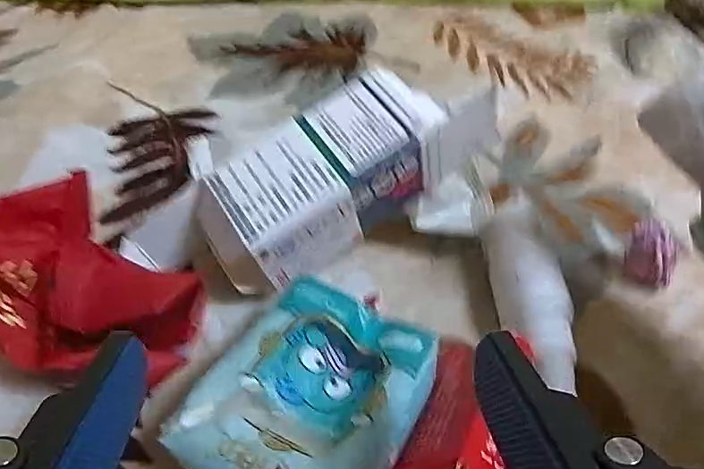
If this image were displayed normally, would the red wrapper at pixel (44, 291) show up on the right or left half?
left
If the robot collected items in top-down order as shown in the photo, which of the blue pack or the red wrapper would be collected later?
the blue pack
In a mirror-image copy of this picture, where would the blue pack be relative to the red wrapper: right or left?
left
